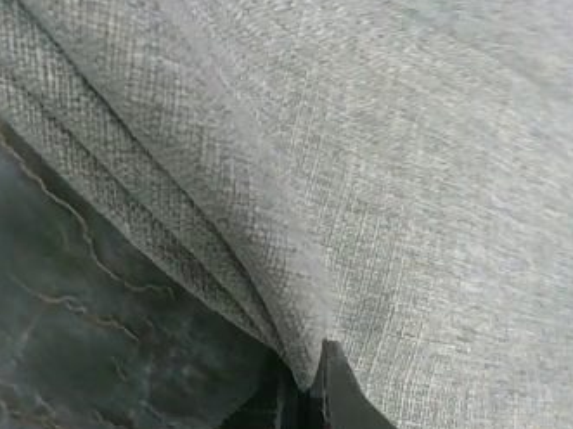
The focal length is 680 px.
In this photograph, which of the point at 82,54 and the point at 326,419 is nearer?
the point at 326,419

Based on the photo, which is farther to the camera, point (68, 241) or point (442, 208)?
point (442, 208)

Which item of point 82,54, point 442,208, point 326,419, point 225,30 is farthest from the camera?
point 442,208

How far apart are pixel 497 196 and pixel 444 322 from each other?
0.037m

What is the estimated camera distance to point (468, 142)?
0.171 m

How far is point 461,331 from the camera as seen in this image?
0.168m

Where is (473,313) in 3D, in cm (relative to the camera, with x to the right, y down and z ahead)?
(4.8, 2.5, 17.0)

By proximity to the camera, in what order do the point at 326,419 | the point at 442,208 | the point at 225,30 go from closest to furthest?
the point at 326,419 → the point at 225,30 → the point at 442,208

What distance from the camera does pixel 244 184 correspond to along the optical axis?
0.129m

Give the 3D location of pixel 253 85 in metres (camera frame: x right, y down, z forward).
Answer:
(-0.007, -0.027, 0.145)

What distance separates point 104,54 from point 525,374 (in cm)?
13.2

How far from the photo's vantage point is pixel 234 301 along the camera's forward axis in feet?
0.471

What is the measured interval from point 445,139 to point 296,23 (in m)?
0.047

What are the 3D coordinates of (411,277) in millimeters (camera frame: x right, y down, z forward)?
(30, 15, 162)

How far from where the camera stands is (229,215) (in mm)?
129

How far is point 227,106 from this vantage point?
13.0cm

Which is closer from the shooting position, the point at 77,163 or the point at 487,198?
the point at 77,163

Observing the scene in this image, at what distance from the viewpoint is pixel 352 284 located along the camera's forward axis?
0.155 meters

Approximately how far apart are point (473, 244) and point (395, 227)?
0.025 m

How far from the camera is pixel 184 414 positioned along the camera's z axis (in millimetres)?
142

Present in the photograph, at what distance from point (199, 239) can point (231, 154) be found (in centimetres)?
1.8

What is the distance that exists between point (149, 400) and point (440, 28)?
0.111 m

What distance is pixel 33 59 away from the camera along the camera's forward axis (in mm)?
120
